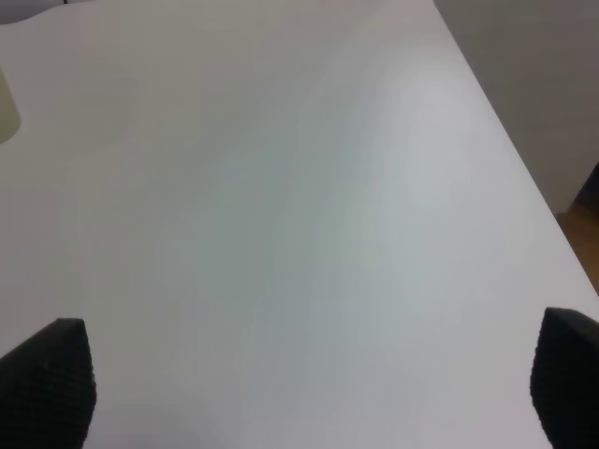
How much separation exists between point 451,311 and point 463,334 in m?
0.018

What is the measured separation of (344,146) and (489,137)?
121mm

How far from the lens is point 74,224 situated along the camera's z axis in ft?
1.362

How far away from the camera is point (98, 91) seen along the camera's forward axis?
1.686 ft

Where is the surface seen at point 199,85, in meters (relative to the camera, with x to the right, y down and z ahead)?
(-0.089, -0.131, 0.519)

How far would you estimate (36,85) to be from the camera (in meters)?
0.520

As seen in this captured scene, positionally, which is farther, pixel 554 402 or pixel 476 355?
pixel 476 355

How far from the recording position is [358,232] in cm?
40.9

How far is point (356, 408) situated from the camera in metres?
0.327

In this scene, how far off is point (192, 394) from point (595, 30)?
30.44 inches

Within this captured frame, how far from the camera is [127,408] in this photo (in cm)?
32.9

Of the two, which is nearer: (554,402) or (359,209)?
(554,402)

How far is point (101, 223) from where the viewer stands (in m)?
0.416

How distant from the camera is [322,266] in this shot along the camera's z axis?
391 mm

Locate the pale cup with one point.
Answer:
(7,107)

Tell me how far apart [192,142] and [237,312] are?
0.559 feet

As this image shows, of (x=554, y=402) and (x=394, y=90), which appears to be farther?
(x=394, y=90)

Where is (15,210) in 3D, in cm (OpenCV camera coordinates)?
(-21.0, -1.4, 42.5)
